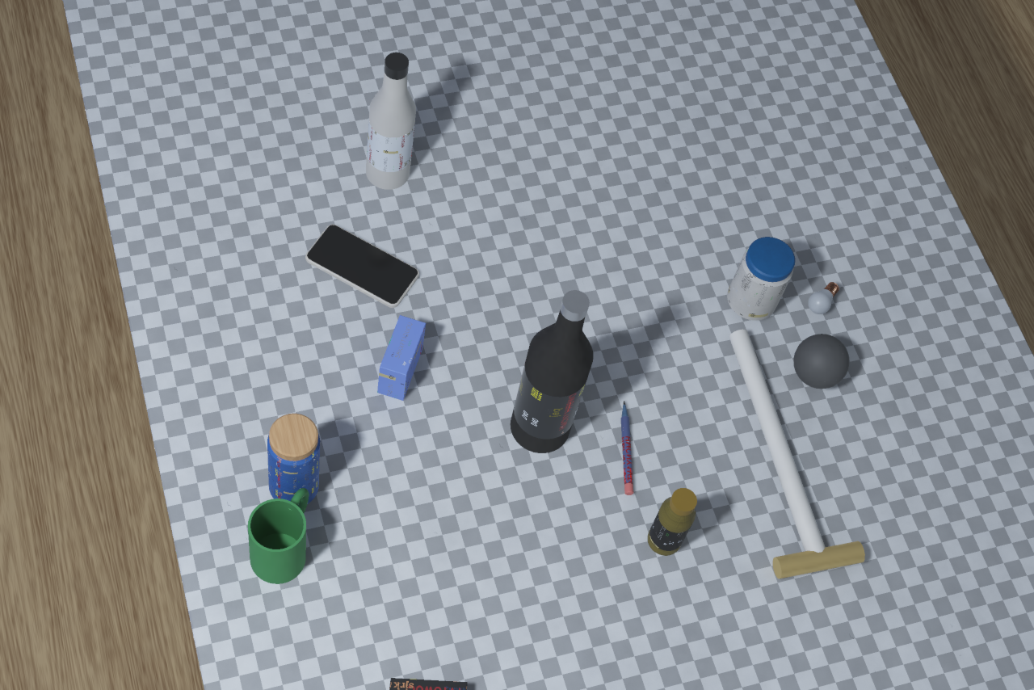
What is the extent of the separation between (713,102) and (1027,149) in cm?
150.7

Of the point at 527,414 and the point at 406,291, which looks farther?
the point at 406,291

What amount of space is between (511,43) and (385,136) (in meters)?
0.346

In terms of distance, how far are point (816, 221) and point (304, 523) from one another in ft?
2.838

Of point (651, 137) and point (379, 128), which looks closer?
point (379, 128)

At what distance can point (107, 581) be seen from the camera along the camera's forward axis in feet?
9.198

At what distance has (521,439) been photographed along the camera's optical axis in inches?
78.12

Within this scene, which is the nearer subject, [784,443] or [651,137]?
[784,443]

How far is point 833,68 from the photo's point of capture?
237.3cm

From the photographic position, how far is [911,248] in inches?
87.52

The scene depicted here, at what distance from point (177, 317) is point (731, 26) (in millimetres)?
945

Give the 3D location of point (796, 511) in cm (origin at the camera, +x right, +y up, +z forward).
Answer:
(34.5, -20.5, 197.4)

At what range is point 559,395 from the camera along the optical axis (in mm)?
1863

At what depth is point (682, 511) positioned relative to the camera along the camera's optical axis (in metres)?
1.848

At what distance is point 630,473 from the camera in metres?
1.983

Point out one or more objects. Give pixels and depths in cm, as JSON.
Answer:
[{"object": "bottle", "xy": [391, 127], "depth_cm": 204.9}, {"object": "mug", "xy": [279, 533], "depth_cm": 189.5}]

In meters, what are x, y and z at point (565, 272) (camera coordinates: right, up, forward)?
(0.065, 0.097, 2.134)

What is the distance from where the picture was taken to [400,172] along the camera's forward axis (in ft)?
7.025
